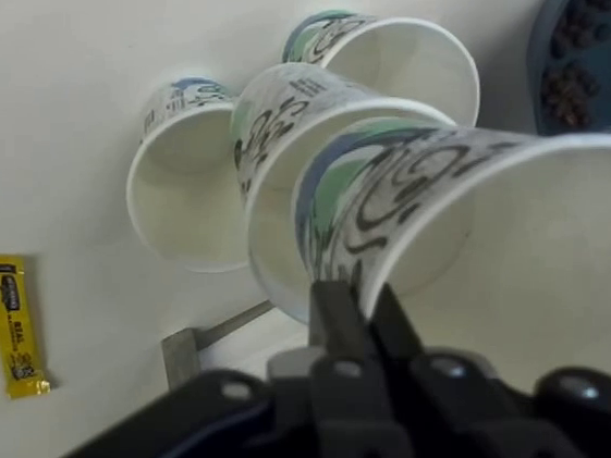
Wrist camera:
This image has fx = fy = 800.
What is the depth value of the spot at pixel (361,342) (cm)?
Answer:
about 14.0cm
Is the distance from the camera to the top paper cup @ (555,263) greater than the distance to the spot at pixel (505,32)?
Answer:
no
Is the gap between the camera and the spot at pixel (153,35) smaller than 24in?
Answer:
yes
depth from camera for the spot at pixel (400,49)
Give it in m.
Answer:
about 0.391m
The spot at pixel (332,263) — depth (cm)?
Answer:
about 18.4cm
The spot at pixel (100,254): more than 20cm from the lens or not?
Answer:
yes
